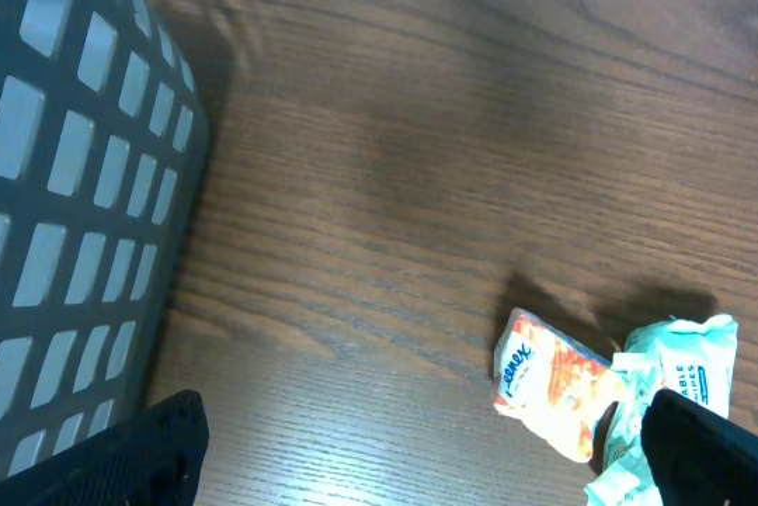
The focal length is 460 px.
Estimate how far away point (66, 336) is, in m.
0.165
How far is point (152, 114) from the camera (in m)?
0.187
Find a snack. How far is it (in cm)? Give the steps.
Pixel: (562, 387)
Edges: (495, 352), (600, 416)
Size in pixels = sqrt((600 - 495)^2 + (416 - 352)^2) = 123 px
Actual size ≈ 5.7 cm
Depth = focal length * actual size / size in pixels = 460 * 5.7 / 123 = 21.3 cm
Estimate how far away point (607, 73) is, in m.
0.275
